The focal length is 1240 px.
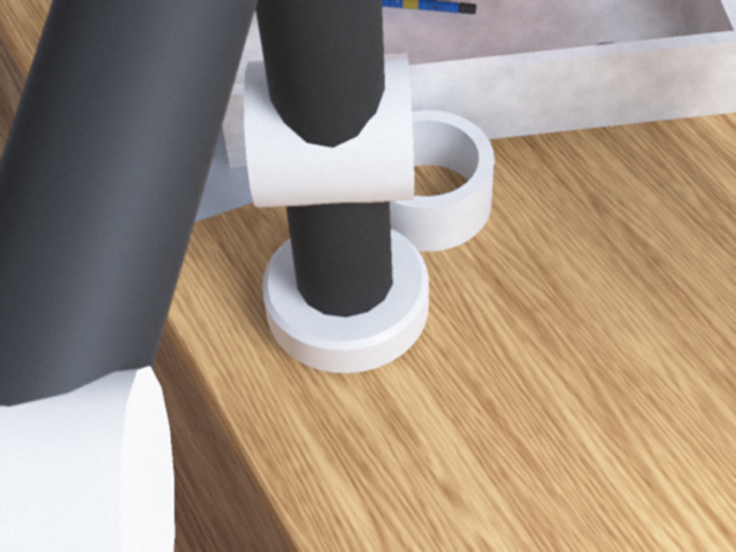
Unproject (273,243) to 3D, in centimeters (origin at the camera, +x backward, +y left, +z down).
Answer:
(-91.9, 7.0, -2.4)

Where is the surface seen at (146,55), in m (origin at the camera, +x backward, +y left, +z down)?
(-0.397, 0.071, -0.070)

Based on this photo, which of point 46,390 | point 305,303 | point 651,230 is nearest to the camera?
point 46,390

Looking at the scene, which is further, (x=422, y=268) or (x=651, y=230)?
(x=651, y=230)

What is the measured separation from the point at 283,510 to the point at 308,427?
6.2cm

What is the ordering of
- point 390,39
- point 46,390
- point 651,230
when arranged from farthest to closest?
point 390,39 → point 651,230 → point 46,390

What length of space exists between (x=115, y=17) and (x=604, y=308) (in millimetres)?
542

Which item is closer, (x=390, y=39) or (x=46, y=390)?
(x=46, y=390)

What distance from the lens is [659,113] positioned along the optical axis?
974 mm

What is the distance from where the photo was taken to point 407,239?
0.875 m

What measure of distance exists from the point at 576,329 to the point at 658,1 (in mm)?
355

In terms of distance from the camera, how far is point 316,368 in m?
0.843

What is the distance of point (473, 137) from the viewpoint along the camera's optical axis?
2.988ft

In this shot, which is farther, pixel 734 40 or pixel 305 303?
pixel 734 40

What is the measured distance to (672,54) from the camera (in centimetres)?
92.6

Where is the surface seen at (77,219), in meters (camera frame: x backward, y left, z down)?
(-0.383, 0.089, -0.018)

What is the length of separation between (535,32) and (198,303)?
14.91 inches

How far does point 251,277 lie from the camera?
90.0cm

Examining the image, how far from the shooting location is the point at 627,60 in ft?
3.038

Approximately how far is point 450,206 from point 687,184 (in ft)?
0.640

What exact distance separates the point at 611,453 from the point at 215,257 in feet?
1.044

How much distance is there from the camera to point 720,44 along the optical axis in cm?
92.4

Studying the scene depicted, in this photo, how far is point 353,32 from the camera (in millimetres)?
629
